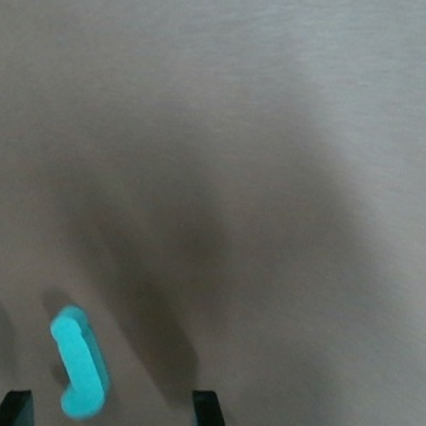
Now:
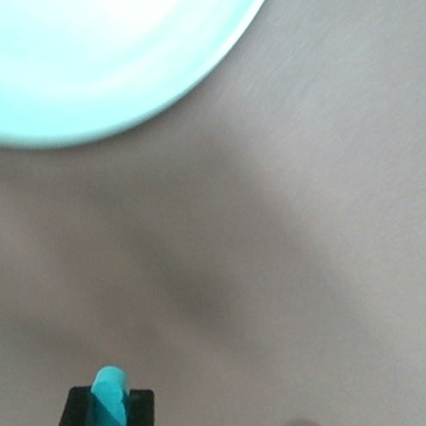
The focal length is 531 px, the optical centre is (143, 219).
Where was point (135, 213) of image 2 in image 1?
[150, 72]
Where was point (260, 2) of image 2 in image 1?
out of view
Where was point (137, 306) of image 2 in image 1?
[124, 231]
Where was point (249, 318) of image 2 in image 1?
[301, 281]
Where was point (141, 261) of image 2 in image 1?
[144, 156]
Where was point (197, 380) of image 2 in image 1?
[198, 367]
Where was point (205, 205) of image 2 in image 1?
[268, 76]
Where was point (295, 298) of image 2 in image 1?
[385, 260]
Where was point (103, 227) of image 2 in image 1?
[92, 88]
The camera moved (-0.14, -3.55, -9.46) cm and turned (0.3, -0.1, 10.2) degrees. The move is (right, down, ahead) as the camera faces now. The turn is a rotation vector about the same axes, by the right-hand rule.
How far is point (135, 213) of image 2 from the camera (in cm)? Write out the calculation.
Same point in image 1: (150, 72)
Lens distortion: small
Without the rotation = (150, 72) rotated by (-0.3, 0.1, -10.2) degrees = (125, 76)
Shift in y = 76 - 213 = -137 px
Pixels from centre = 76 - 219 = -143 px
Depth = (focal length * move down - pixels from centre * move ahead) / shift = (531 * (-3.55) - (-143) * (-9.46)) / (-137) = (-1885.05 - 1352.78) / (-137) = -3237.83 / (-137) = 23.6 cm
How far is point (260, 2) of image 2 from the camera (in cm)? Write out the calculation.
Same point in image 1: out of view, so can't triangulate
Depth ≈ 18.5 cm
